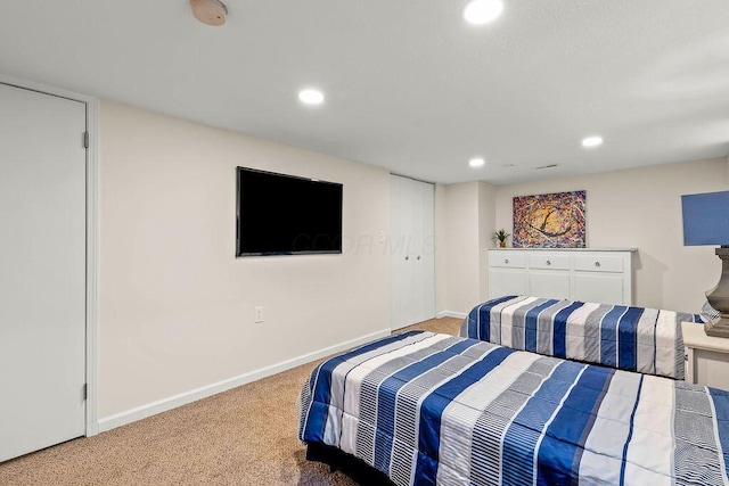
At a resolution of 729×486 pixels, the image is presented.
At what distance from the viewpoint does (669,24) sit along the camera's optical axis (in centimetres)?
146

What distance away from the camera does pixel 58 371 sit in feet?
6.75

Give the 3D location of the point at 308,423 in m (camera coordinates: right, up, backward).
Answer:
(-0.28, -0.90, -1.71)

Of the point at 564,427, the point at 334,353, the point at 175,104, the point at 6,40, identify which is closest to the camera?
the point at 564,427

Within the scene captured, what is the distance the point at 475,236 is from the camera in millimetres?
5039

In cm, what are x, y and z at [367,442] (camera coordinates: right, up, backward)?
(1, -87, -150)

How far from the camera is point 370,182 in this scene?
4.09 metres

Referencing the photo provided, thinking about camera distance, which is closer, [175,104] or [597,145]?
[175,104]

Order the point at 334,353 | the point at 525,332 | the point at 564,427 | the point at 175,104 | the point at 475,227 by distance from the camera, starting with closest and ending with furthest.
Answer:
1. the point at 564,427
2. the point at 175,104
3. the point at 525,332
4. the point at 334,353
5. the point at 475,227

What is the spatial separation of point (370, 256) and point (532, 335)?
1901 millimetres

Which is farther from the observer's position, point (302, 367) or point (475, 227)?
point (475, 227)

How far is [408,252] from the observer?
481cm

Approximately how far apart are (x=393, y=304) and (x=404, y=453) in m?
3.19

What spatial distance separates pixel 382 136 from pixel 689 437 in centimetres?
260

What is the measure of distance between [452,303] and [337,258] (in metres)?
2.49

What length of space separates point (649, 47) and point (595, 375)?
5.19 ft

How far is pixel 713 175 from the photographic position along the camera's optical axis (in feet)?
12.1

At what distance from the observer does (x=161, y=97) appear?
2.19 m

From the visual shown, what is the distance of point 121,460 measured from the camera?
1.90 m

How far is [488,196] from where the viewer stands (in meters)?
5.24

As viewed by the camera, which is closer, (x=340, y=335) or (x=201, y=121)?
(x=201, y=121)

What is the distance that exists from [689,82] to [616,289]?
105 inches

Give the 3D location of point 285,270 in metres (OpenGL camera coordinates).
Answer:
(-0.75, -0.26, -3.22)
